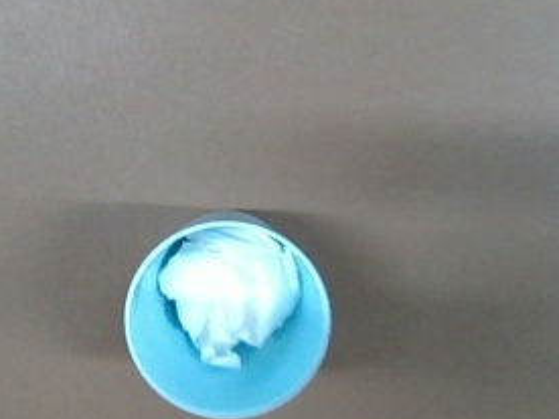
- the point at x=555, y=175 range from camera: 37.8 cm
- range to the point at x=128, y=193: 36.5 cm
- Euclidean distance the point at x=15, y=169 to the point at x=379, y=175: 17.1 cm
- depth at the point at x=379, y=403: 39.3 cm
